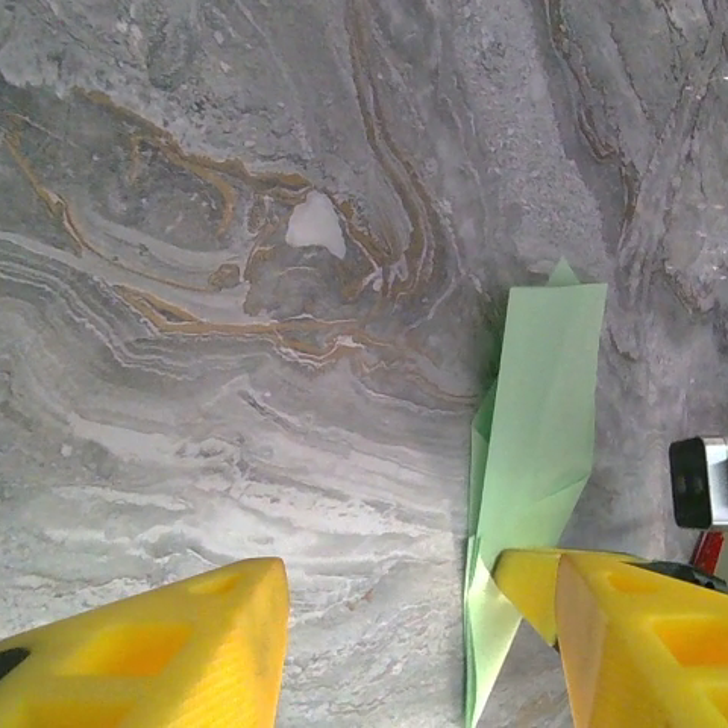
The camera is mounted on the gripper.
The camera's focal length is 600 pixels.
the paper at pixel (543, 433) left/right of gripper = Right
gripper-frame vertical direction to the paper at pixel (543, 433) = Down
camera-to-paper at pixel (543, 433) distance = 27.1 centimetres
